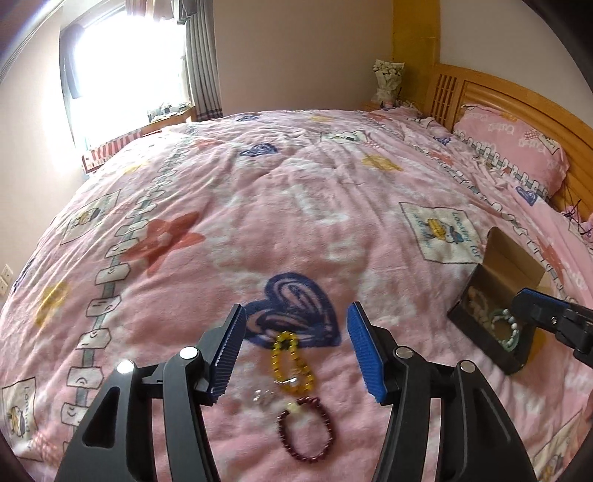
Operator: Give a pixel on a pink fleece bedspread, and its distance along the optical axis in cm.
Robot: 259,207, 42.2 centimeters
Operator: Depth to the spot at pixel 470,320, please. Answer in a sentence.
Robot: Looking through the camera, the spot at pixel 470,320 is about 22.1 centimeters away.
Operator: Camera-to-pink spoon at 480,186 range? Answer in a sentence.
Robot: I can't answer that: there isn't a pink spoon in the photo.
